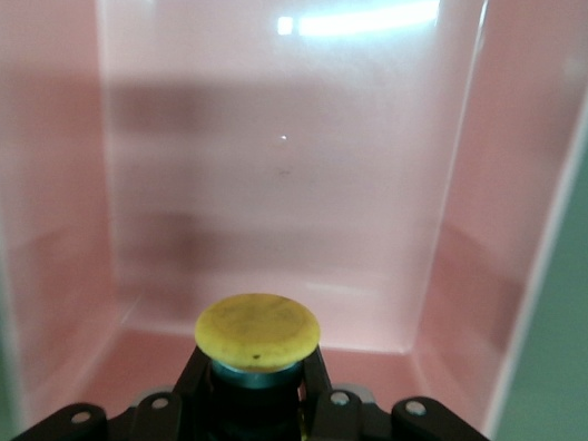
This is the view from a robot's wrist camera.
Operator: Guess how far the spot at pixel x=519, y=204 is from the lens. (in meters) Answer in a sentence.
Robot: Measured from the camera, the spot at pixel x=519, y=204 is 0.197m away.
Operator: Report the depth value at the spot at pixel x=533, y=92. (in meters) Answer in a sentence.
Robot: From the viewpoint of this photo, the spot at pixel x=533, y=92 is 0.190m away.
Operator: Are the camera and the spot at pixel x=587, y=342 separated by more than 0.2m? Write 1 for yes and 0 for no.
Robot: 1
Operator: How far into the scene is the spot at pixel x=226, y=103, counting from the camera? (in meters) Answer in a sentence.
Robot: The spot at pixel x=226, y=103 has a depth from the camera of 0.254m.
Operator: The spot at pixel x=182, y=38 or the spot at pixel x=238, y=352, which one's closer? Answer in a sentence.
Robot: The spot at pixel x=238, y=352 and the spot at pixel x=182, y=38 differ in depth, and the closer of them is the spot at pixel x=238, y=352.
